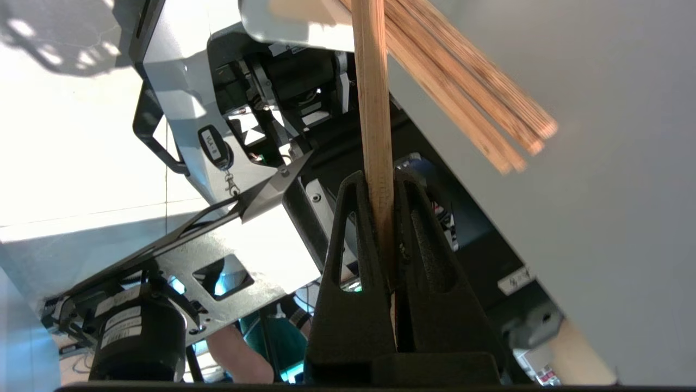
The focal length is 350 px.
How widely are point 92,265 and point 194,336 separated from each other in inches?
31.98

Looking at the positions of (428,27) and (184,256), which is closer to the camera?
(428,27)

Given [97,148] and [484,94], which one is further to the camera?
[97,148]

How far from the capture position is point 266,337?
5.071 feet

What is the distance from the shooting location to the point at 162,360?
35.1 centimetres

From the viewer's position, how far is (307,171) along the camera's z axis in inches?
16.17

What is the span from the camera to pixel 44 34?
0.563 metres

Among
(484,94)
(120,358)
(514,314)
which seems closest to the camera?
(484,94)

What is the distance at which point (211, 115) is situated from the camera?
0.542 metres

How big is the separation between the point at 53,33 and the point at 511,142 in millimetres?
732

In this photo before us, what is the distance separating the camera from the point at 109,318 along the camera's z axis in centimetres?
37.3

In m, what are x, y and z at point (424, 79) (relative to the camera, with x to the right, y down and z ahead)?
(0.032, -0.053, 0.152)

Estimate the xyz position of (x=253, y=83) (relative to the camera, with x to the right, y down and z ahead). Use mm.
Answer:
(-160, -198, 587)

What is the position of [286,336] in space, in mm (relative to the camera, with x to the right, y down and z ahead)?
(-277, 591, 1561)

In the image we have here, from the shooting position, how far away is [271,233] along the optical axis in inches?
16.10

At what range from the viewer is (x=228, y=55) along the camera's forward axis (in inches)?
19.18

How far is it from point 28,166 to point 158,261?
573mm

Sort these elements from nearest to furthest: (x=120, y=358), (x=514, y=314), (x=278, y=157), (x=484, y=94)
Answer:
(x=484, y=94), (x=514, y=314), (x=120, y=358), (x=278, y=157)

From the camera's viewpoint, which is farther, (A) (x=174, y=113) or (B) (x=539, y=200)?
(A) (x=174, y=113)

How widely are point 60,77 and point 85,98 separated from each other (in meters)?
0.055

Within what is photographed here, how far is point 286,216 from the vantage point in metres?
0.402

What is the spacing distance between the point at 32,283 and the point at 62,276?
0.067 m

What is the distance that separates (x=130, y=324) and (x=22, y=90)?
530 mm
